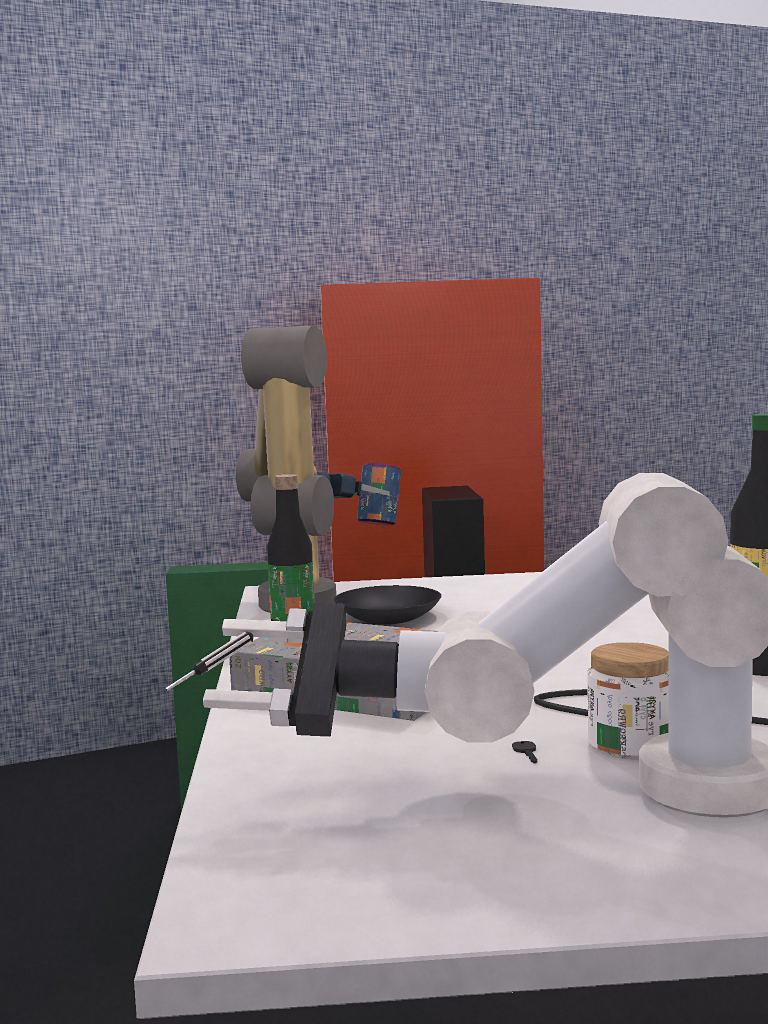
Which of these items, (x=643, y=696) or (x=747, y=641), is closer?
(x=747, y=641)

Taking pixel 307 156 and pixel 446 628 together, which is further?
pixel 307 156

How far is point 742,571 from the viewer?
2.869ft

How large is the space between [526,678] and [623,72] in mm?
3738

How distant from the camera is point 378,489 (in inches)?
78.61

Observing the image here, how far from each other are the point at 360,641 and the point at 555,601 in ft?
0.58

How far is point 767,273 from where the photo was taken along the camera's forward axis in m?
4.45

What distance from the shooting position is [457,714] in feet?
3.00

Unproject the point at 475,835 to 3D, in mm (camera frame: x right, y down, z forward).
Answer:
(74, 261, 882)

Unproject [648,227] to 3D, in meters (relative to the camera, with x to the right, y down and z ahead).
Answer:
(1.021, -1.099, 4.217)

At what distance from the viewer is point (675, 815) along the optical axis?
0.91m

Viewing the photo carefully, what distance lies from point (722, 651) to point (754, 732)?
0.25m

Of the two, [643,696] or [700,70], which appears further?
[700,70]

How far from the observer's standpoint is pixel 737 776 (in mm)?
894

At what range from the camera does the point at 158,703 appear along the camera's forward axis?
3727 mm

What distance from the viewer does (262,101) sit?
3608mm

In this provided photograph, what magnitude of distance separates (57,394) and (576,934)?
3061mm
